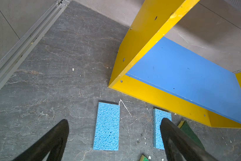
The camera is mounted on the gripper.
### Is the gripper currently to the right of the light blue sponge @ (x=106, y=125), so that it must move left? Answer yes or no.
yes

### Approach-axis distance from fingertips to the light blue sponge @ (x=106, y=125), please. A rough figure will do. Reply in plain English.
I'd say 14 centimetres.

